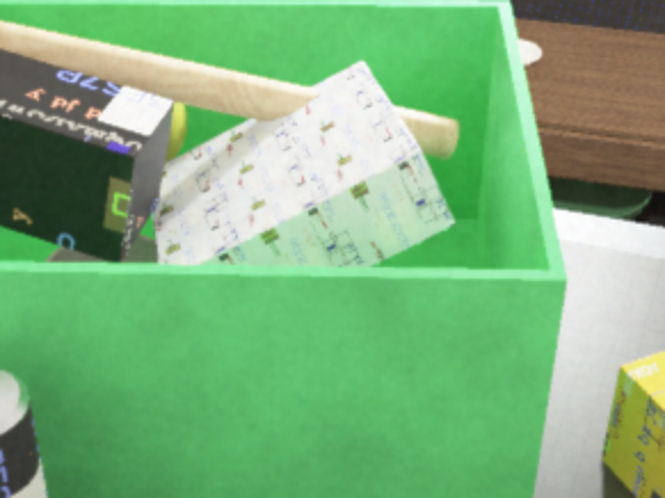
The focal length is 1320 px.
Prompt: Of the spot at pixel (302, 371) and the hammer at pixel (101, 62), which has the smaller depth?
Response: Going with the spot at pixel (302, 371).

Prompt: camera to the box at pixel (49, 151) distance pls
(Unit: centimeters)
Response: The box at pixel (49, 151) sits about 69.7cm away.

Prompt: Who is nearer to the camera, the spot at pixel (35, 247) or the spot at pixel (250, 106)?
Response: It looks like the spot at pixel (250, 106) is nearer.

Prompt: Give me the depth of the spot at pixel (593, 362). (Unit: centimeters)
Response: Roughly 84.7cm from the viewpoint.

